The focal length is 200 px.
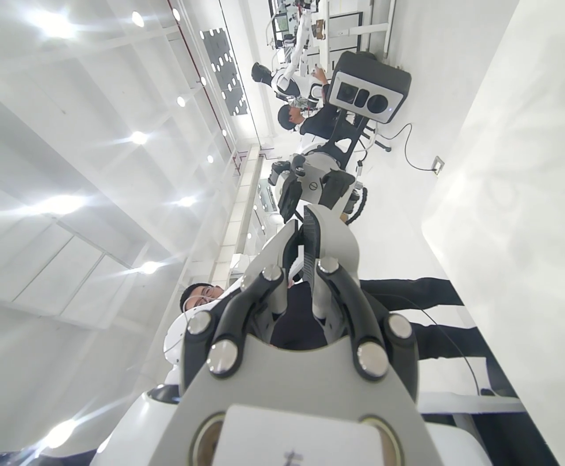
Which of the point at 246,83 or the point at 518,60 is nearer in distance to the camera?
the point at 518,60

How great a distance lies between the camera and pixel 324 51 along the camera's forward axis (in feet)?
6.757

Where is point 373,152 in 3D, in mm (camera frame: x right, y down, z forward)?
(1012, -899, 2690)

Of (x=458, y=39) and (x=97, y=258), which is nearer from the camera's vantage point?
(x=458, y=39)

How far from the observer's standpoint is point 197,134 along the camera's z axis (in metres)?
5.072

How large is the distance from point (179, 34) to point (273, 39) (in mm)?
2342

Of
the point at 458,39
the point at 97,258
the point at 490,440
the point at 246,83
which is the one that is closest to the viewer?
the point at 490,440

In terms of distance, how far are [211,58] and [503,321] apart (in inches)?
296.50

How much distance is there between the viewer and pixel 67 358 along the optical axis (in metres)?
2.866

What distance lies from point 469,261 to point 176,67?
6413mm

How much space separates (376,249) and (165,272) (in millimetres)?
4291

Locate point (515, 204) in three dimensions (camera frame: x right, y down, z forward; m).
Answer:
(0.274, -0.018, 0.249)

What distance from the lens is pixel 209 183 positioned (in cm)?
538.2

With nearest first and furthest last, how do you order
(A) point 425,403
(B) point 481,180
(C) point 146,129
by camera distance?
(B) point 481,180, (A) point 425,403, (C) point 146,129

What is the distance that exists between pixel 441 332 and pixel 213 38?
24.509 feet

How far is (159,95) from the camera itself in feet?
13.918

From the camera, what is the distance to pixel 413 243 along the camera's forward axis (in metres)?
1.844

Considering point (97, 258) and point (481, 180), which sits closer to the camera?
point (481, 180)

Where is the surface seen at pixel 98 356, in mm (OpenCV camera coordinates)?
(-3258, 2246, 3181)

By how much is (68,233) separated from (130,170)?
1391mm

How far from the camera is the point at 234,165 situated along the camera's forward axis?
20.652 feet

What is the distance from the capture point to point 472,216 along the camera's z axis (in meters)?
0.316

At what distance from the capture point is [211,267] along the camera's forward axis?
17.042ft
